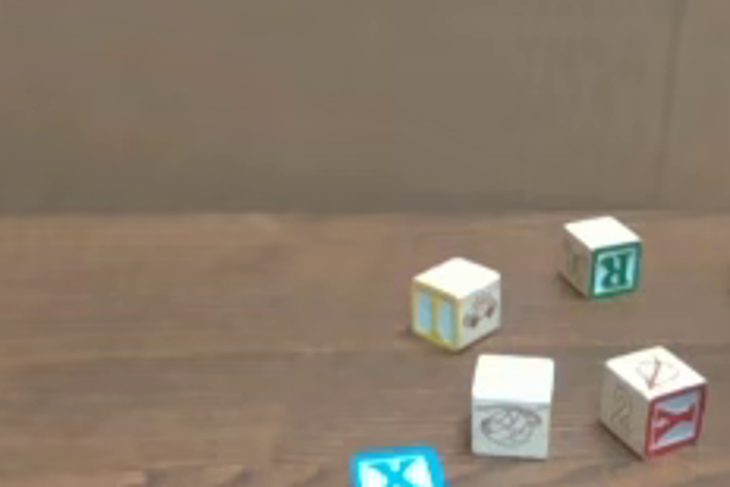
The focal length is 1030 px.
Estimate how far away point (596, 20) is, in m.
0.572
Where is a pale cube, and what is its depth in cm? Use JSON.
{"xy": [511, 378], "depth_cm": 40.1}
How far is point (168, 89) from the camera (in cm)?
58.4
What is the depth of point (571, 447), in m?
0.414
